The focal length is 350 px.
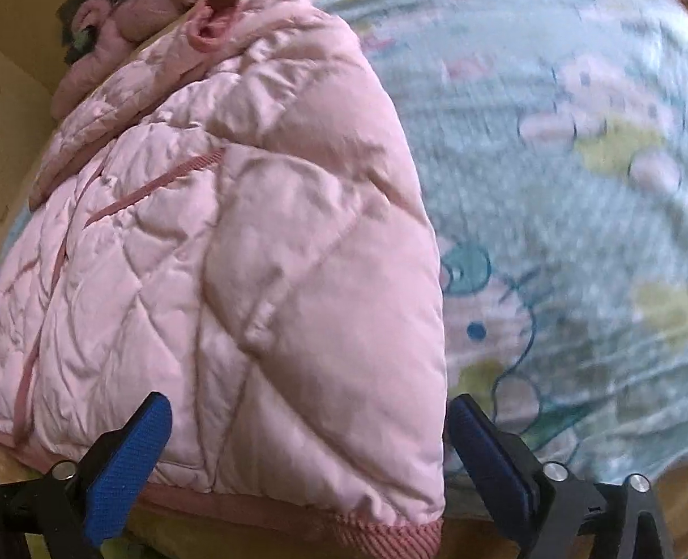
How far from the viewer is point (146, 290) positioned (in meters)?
0.138

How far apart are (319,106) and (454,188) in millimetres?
73

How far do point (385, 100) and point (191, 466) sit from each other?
0.581 ft

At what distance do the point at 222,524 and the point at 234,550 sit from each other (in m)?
0.015

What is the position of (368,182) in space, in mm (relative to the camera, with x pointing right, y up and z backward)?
(10, 36, -125)

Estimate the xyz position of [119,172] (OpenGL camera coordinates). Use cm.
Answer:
(-17.8, 9.0, -22.9)

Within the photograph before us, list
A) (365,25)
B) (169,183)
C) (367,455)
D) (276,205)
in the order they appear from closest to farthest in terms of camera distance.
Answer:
1. (367,455)
2. (276,205)
3. (169,183)
4. (365,25)

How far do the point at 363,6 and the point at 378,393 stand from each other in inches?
15.11

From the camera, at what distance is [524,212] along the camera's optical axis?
12.6 cm

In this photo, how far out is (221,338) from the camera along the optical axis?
0.113 meters

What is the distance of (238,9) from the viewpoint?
0.297 meters

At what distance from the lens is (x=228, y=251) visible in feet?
0.421

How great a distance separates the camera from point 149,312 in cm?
13.1

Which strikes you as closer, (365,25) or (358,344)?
(358,344)

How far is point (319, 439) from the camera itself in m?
0.082

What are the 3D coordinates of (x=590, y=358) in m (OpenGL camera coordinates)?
(0.083, -0.024, -0.092)

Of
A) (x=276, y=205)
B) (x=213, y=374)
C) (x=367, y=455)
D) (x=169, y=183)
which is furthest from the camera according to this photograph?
(x=169, y=183)

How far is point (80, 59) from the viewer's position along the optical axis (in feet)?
3.422

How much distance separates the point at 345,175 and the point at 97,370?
0.142 meters

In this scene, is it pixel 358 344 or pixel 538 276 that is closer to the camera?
pixel 358 344

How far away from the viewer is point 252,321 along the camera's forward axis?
0.108 metres

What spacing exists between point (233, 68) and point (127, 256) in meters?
0.212
